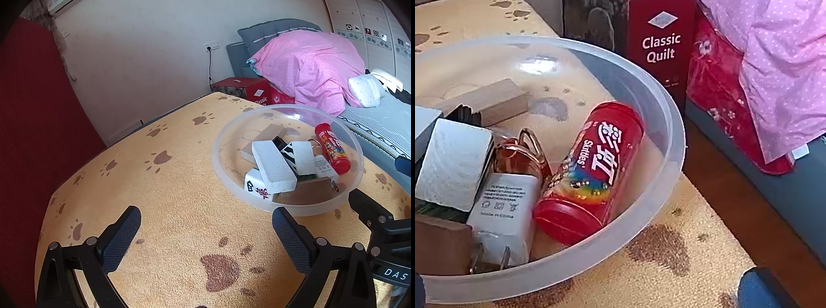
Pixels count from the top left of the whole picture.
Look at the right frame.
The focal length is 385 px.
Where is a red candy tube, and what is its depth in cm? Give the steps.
Location: (590, 171)
Endpoints: (566, 157), (622, 190)
Apparent size = √((622 - 566)² + (190 - 157)²) = 65 px
Physical size ≈ 3.2 cm
Distance = focal length · physical size / apparent size = 385 · 3.2 / 65 = 19.0 cm
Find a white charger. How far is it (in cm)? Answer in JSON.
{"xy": [501, 212], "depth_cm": 16.9}
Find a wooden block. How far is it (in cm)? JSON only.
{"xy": [491, 97], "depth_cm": 26.1}
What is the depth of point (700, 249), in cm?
18.3
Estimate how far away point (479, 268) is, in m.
0.17
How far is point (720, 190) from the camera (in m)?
1.19
